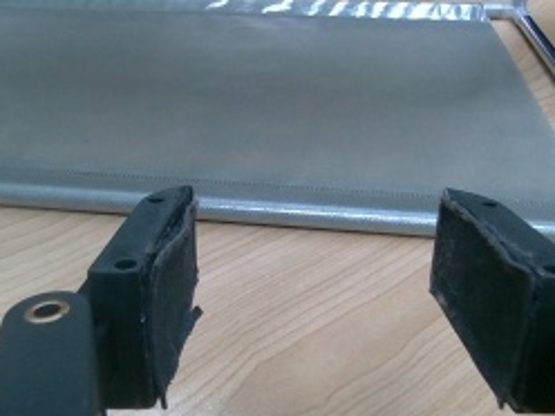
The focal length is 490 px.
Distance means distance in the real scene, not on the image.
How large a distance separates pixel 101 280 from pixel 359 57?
0.304 m

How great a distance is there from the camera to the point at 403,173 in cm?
23.8

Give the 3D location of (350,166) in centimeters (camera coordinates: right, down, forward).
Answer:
(3.6, -2.1, 24.2)

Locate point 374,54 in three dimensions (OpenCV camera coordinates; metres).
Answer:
(0.069, -0.108, 0.341)

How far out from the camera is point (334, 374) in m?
0.159

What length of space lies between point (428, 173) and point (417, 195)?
0.020 m

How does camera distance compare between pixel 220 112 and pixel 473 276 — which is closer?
pixel 473 276

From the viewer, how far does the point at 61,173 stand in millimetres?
238

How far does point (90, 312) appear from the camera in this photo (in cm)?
6.7

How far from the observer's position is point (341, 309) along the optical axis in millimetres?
179

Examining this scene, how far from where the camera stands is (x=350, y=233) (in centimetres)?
20.9

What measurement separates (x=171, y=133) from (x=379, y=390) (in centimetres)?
17.3

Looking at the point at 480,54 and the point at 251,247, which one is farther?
the point at 480,54

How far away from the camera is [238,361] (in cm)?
16.2

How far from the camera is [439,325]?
0.569 feet

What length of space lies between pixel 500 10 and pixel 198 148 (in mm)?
294

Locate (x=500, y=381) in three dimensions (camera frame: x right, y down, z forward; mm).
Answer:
(36, 28, 78)

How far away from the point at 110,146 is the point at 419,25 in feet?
0.859

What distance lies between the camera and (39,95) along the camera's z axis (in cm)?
29.7

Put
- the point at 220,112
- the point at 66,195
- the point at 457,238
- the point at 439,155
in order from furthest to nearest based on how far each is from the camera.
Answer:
the point at 220,112 > the point at 439,155 > the point at 66,195 > the point at 457,238

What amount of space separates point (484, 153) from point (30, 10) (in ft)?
1.269

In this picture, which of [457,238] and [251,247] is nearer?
[457,238]

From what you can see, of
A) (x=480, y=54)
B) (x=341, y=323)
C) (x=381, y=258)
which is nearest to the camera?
(x=341, y=323)
